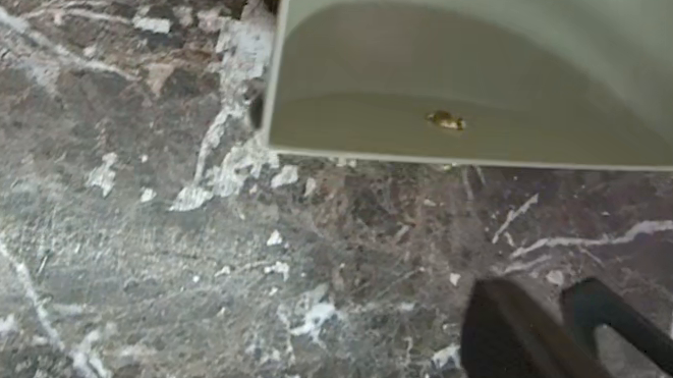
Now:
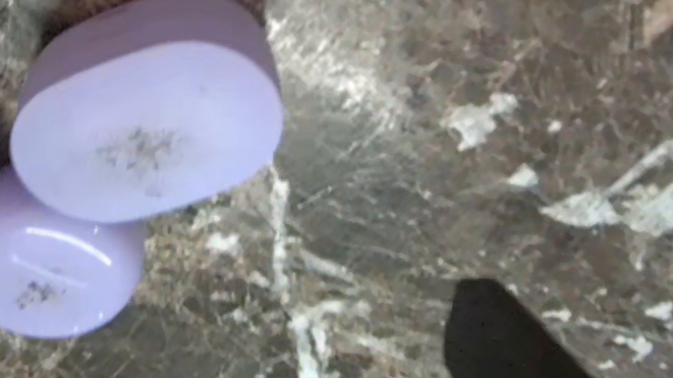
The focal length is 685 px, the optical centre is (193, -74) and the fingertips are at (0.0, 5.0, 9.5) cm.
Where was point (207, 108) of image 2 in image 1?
out of view
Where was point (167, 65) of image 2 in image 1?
out of view
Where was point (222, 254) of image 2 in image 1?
[9, 332]
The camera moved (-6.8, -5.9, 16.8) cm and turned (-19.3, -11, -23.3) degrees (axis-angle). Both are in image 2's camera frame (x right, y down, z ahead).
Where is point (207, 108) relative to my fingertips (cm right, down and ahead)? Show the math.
In image 1: out of view, so can't triangulate
Depth ≈ 13.6 cm
Right of the camera ≈ 0.3 cm
Down from the camera ≈ 3.4 cm
From the fingertips = (right, down, depth) − fingertips = (0.3, 3.4, 13.6) − (0.0, 5.0, 9.5) = (0.3, -1.6, 4.1) cm
Between the fingers? no
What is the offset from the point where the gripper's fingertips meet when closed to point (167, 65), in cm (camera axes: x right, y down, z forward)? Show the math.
In image 1: out of view, so can't triangulate
Depth ≈ 13.3 cm
Right of the camera ≈ -0.5 cm
Down from the camera ≈ 2.5 cm
From the fingertips = (right, down, depth) − fingertips = (-0.5, 2.5, 13.3) − (0.0, 5.0, 9.5) = (-0.5, -2.5, 3.8) cm
Between the fingers? no
